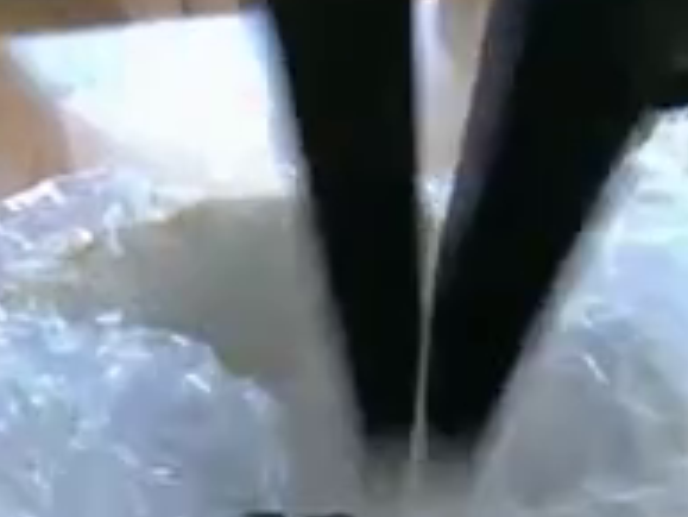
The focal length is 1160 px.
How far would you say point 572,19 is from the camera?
10.0 cm

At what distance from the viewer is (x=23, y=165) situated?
316 mm

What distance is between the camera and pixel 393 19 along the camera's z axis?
0.333 ft

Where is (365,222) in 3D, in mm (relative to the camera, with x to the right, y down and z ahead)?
(2, -3, 110)

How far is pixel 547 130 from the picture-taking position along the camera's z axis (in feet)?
0.339

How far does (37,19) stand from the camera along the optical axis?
0.375 m

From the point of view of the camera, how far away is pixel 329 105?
104 mm

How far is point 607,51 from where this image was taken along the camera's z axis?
0.330 feet

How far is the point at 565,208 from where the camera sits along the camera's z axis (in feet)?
0.349

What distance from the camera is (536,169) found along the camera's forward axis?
0.344ft
